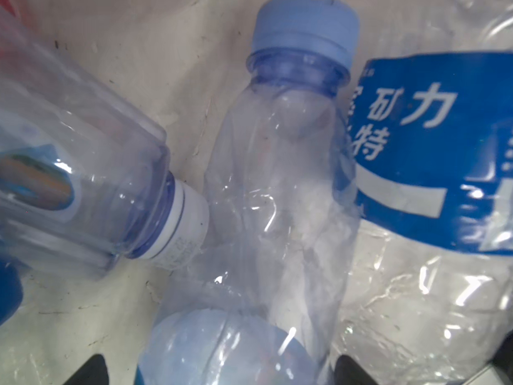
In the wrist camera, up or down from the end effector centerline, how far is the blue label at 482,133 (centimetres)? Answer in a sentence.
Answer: For the arm to point straight at the blue label at 482,133, its up/down shift in the gripper's own frame is 7.3 centimetres up.
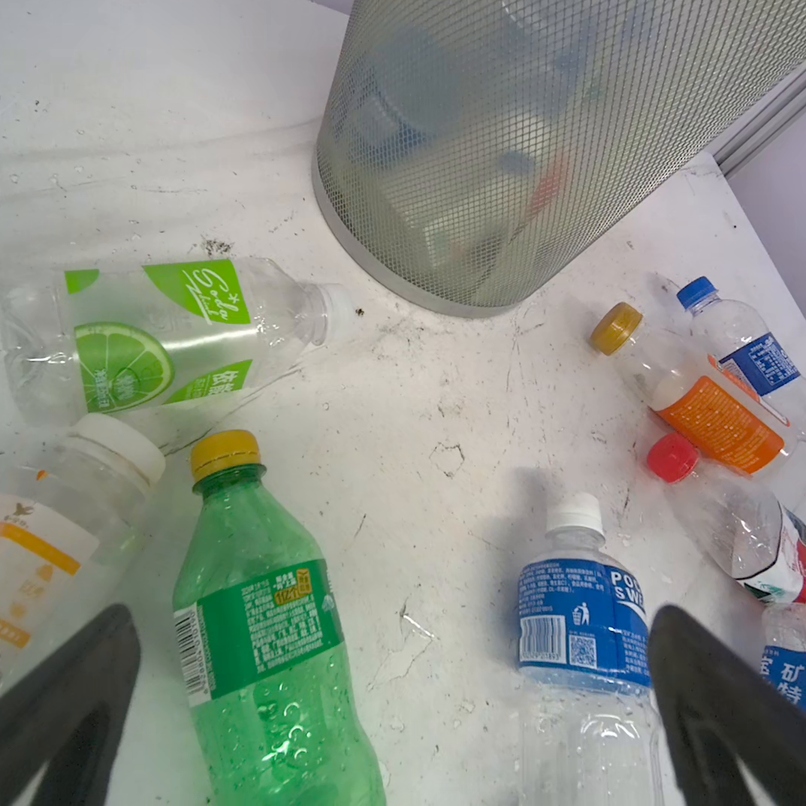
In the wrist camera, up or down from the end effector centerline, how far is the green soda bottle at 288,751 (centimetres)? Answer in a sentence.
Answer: For the arm to point straight at the green soda bottle, its up/down shift in the gripper's own frame is 10.5 centimetres down.
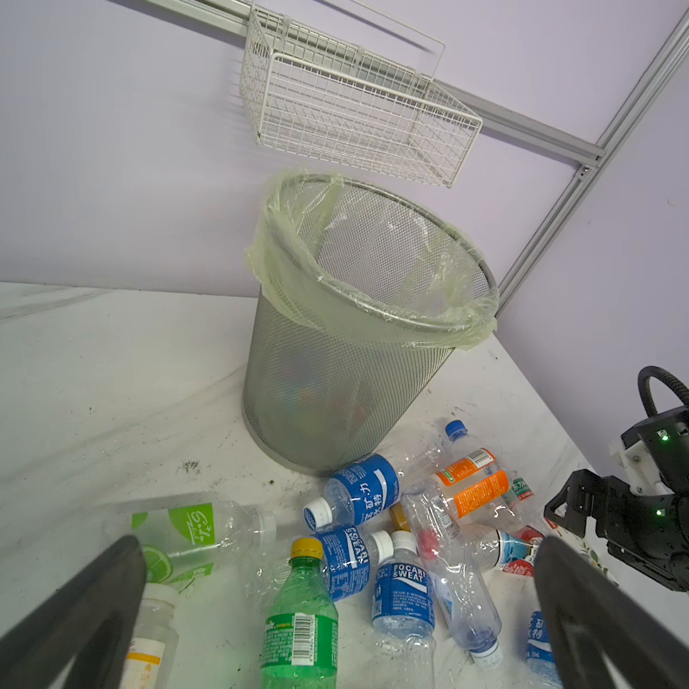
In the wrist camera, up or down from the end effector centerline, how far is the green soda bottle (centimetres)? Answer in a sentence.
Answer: For the arm to point straight at the green soda bottle, its up/down shift in the gripper's own frame is 23.9 centimetres down.
